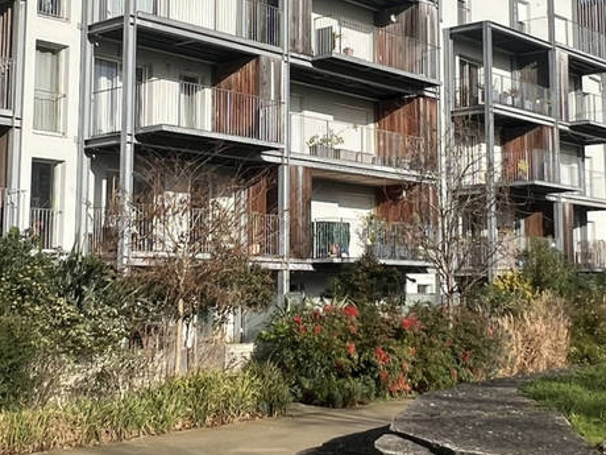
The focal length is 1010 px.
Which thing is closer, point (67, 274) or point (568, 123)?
point (67, 274)

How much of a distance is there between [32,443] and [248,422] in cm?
305

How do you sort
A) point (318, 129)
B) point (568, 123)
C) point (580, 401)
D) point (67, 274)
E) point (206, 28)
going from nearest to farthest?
point (580, 401), point (67, 274), point (206, 28), point (318, 129), point (568, 123)

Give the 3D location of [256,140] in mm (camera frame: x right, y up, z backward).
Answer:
(-1049, 1967, -22655)

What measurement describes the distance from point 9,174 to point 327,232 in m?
8.83

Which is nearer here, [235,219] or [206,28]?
[235,219]

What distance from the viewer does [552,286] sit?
80.9 ft

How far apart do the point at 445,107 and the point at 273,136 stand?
8649 mm

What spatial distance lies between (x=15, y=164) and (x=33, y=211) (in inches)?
58.4

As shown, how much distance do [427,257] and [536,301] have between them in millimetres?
5288

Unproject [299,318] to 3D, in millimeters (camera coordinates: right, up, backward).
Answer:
(-47, -1376, -15650)

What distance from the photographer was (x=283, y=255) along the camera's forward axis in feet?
76.1

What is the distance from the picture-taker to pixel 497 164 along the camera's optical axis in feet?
103

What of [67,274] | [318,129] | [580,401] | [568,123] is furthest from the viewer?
[568,123]

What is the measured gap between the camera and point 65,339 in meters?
14.9

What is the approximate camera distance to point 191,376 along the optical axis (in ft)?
44.6

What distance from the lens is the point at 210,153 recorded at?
22291 mm

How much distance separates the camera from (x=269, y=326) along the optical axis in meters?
16.4

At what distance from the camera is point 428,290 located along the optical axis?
28.7 m

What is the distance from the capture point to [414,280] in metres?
28.2

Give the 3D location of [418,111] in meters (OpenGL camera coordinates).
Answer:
(3.28, 3.30, -28.48)

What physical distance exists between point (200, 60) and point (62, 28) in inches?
158

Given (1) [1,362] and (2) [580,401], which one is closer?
(2) [580,401]
